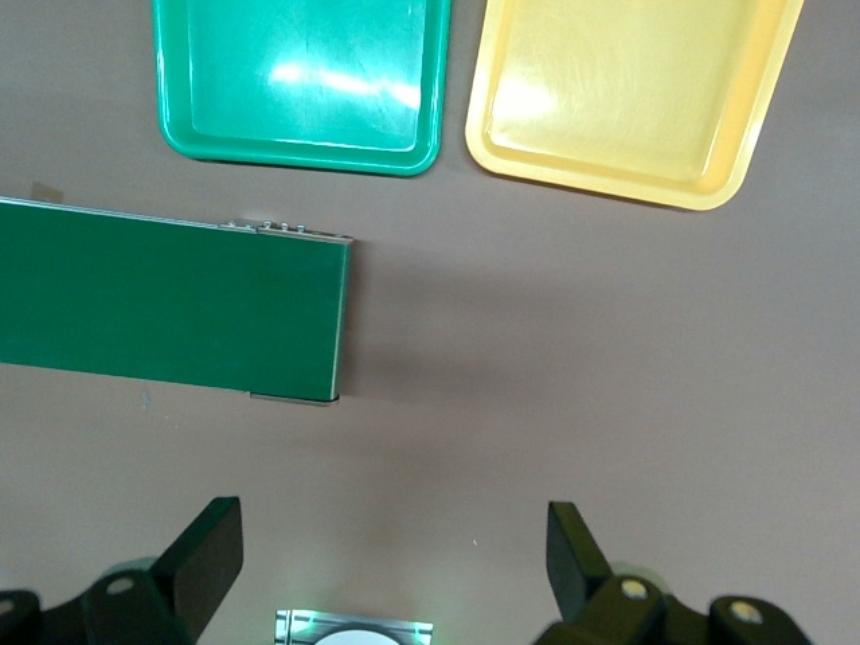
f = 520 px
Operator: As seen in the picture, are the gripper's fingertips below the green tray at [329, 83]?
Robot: Yes.
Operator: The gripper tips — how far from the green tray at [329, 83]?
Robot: The fingertips are 43.1 cm from the green tray at [329, 83].
